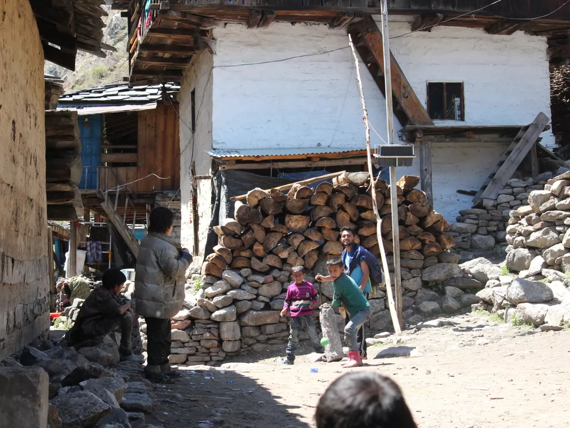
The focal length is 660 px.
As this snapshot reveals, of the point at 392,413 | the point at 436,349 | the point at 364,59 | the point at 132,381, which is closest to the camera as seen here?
the point at 392,413

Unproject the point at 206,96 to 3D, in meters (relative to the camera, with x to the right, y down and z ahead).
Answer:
(-1.61, -2.42, 13.66)

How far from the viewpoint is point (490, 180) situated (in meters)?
13.9

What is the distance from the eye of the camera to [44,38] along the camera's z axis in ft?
25.5

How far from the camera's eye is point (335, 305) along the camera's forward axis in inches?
308

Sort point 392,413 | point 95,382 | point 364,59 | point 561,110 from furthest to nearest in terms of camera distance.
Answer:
point 561,110 → point 364,59 → point 95,382 → point 392,413

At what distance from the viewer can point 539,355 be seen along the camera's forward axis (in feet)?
22.9

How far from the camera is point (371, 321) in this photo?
1068 cm

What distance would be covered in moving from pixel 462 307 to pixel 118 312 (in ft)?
20.2

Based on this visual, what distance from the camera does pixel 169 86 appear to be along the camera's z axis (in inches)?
710

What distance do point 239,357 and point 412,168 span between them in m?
6.02

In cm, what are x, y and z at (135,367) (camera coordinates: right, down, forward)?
(-142, 146, 627)

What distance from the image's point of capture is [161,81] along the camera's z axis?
16739mm

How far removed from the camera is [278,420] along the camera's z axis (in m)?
4.98

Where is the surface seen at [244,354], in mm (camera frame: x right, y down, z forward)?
(-645, 2260, 10648)

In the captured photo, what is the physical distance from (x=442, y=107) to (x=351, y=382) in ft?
44.1

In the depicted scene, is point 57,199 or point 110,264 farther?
point 110,264

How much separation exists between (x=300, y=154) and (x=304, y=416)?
26.1 feet

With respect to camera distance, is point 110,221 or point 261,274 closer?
point 261,274

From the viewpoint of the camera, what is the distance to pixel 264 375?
7.31 m

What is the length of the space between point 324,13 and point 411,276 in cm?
557

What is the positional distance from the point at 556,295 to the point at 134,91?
524 inches

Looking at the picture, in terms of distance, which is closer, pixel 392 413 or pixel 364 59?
pixel 392 413
